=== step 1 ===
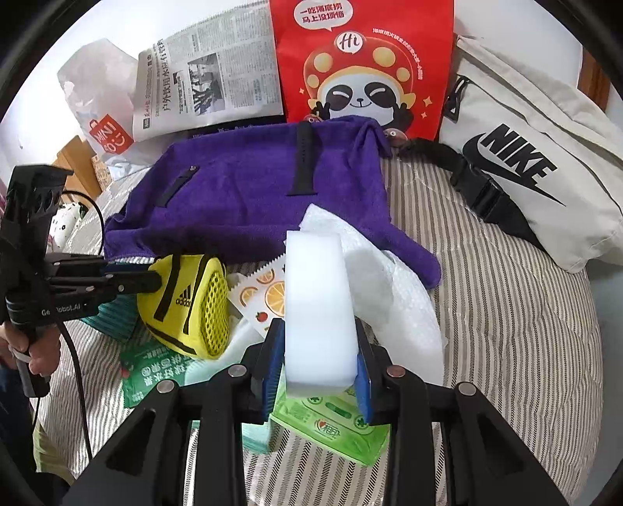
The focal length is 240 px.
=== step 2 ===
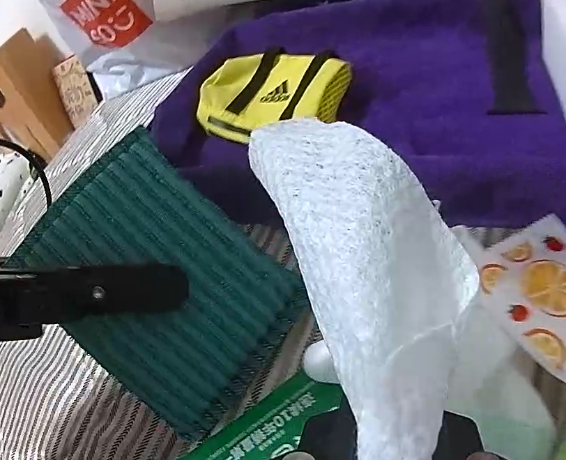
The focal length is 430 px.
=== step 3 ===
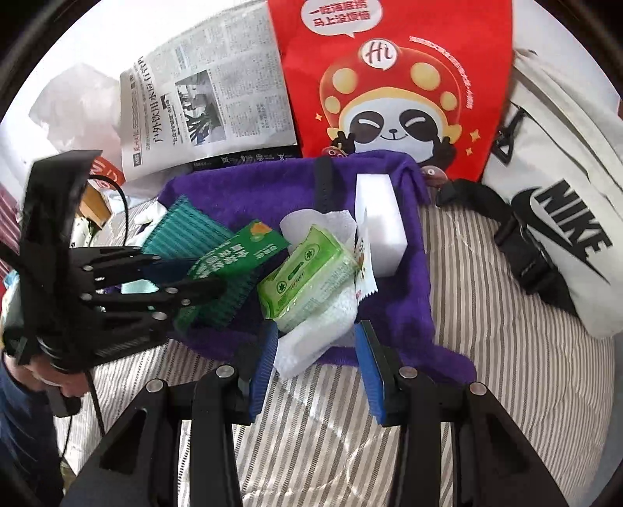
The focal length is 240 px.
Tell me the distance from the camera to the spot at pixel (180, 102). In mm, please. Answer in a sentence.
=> In camera coordinates, the spot at pixel (180, 102) has a depth of 229 millimeters.
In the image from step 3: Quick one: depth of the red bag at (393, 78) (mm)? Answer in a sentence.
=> The red bag at (393, 78) has a depth from the camera of 166 millimeters.
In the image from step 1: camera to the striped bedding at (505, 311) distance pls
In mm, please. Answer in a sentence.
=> The depth of the striped bedding at (505, 311) is 162 millimeters.
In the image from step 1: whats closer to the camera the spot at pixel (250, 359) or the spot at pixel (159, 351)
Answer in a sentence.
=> Looking at the spot at pixel (250, 359) and the spot at pixel (159, 351), what sits nearer the lens is the spot at pixel (250, 359).
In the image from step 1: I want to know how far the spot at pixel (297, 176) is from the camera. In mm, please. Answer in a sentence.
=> From where the picture was taken, the spot at pixel (297, 176) is about 271 millimeters away.
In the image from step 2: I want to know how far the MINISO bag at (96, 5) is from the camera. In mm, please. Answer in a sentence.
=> The distance between the lens and the MINISO bag at (96, 5) is 365 millimeters.
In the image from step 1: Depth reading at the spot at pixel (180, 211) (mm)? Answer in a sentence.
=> The spot at pixel (180, 211) has a depth from the camera of 263 millimeters.
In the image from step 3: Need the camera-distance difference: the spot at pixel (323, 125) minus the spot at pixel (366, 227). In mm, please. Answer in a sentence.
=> The offset in depth of the spot at pixel (323, 125) relative to the spot at pixel (366, 227) is 68 millimeters.
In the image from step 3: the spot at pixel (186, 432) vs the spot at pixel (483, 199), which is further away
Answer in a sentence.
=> Of the spot at pixel (186, 432) and the spot at pixel (483, 199), the one with the larger depth is the spot at pixel (483, 199).
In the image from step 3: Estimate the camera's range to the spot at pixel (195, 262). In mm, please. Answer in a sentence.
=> The z-distance from the camera to the spot at pixel (195, 262) is 183 millimeters.
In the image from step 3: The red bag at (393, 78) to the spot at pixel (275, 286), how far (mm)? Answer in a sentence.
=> The direct distance between the red bag at (393, 78) and the spot at pixel (275, 286) works out to 219 millimeters.
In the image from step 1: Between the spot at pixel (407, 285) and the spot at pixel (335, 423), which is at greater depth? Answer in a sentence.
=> Seen from the camera, of the spot at pixel (407, 285) and the spot at pixel (335, 423) the further one is the spot at pixel (407, 285).
